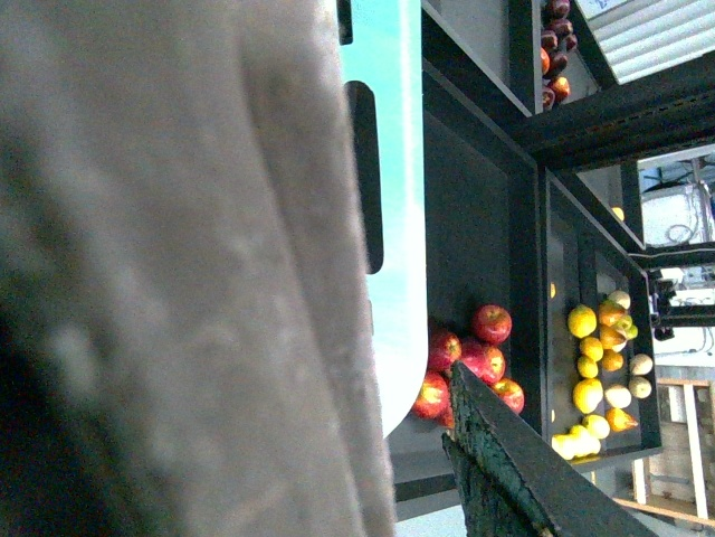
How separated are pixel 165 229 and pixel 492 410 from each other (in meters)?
0.062

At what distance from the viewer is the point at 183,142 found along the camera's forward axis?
5.4 centimetres

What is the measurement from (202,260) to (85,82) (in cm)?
2.4

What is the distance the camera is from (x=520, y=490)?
66 millimetres

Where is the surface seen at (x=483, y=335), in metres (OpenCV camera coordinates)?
(0.237, 0.115, 0.830)

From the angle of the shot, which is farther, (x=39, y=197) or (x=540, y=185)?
(x=540, y=185)

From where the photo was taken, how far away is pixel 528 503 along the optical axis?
64 millimetres

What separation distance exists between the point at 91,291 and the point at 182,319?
0.010 meters

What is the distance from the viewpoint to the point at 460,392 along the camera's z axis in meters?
0.088

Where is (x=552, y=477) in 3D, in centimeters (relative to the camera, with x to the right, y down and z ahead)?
(2.9, 3.0, 6.6)

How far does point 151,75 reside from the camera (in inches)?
2.06

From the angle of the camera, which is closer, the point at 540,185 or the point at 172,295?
the point at 172,295

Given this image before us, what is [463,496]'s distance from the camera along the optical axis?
0.085 meters

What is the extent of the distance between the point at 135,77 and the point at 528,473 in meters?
0.075

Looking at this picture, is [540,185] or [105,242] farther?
[540,185]

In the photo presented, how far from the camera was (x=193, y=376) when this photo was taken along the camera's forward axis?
0.175 ft

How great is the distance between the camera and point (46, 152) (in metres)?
0.049

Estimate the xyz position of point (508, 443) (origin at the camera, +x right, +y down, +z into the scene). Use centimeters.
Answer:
(2.5, 2.8, 7.2)

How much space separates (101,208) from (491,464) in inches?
2.74

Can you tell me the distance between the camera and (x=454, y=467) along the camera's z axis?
0.292 ft
